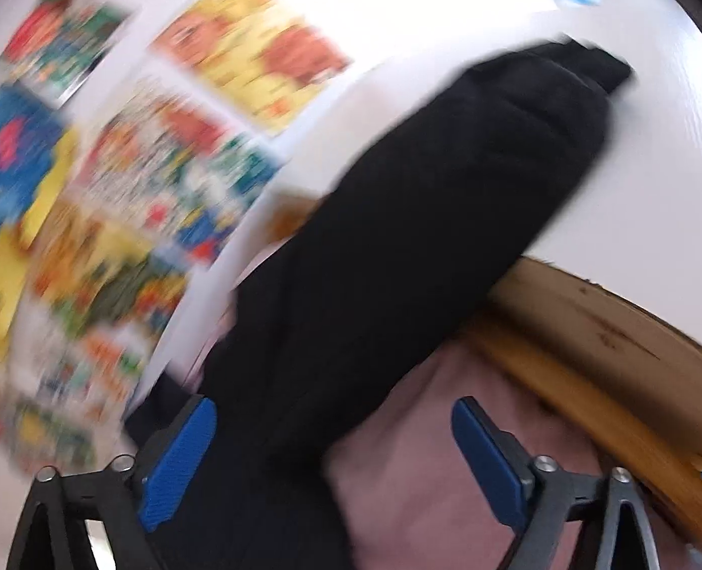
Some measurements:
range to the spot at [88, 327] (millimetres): 519
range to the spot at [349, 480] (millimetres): 255
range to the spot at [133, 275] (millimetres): 542
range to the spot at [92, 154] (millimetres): 404
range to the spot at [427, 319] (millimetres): 197
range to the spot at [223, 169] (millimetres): 554
